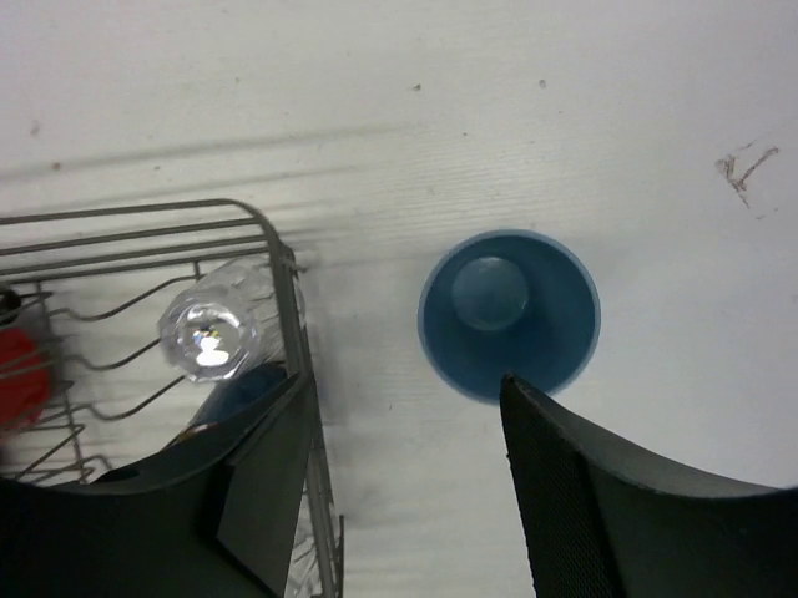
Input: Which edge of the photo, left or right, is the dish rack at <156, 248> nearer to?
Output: Left
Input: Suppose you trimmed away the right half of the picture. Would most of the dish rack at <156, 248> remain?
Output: Yes
